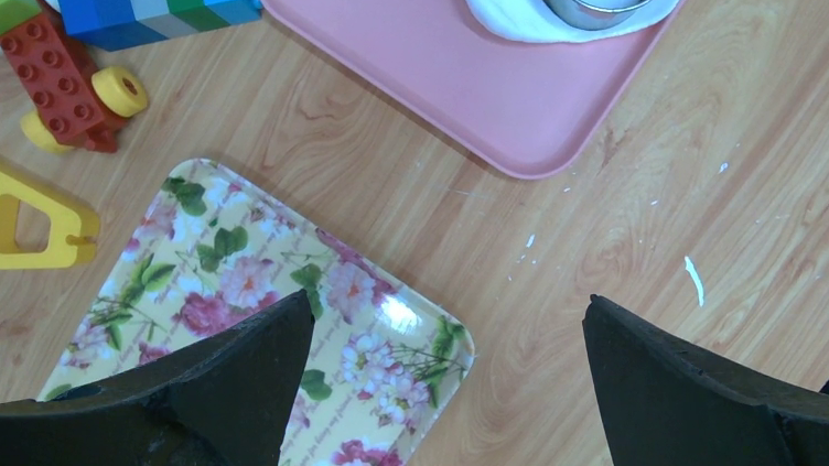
[request] How far does the pink tray near x=519, y=99 sit to either side of the jaws, in centimeters?
[reply] Right 4.1 cm
[request] am I lined up on the dough near x=513, y=12 to within 1.7 cm
True or false?
[reply] False
[request] Is the target, the floral tray near x=227, y=251, left or right of where the fingers are?
[reply] Left
